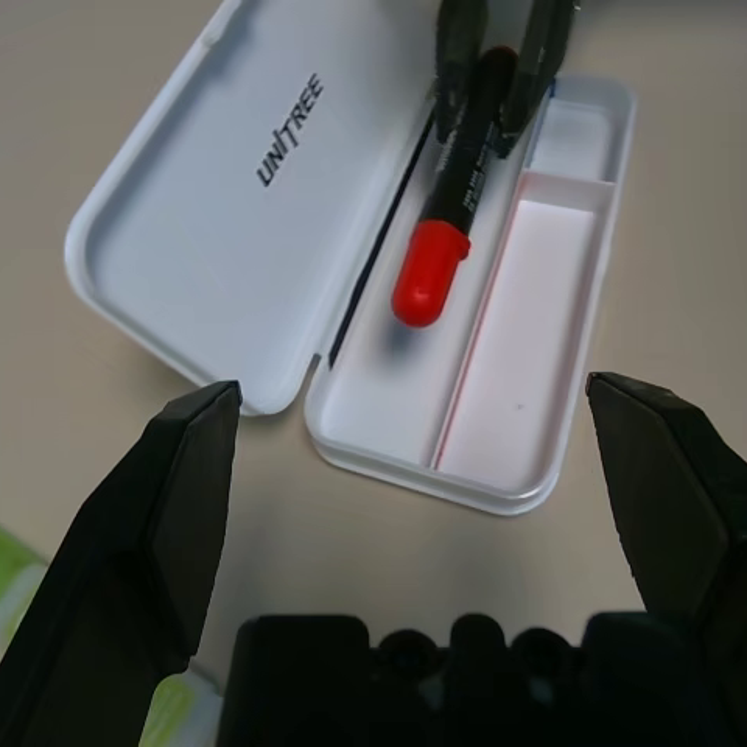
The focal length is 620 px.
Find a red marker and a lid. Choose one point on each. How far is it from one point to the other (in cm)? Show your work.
Red marker: at (439, 241), depth ≈ 19.5 cm
Lid: at (221, 237), depth ≈ 18.9 cm
Offset in the image plane ≈ 6.8 cm
Depth offset = 19.5 − 18.9 = 0.6 cm
Total distance = √(offset in the image plane² + depth offset²) = √(6.8² + 0.6²) = 6.8 cm
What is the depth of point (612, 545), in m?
0.19
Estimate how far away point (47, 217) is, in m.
0.27
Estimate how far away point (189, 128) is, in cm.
17.9
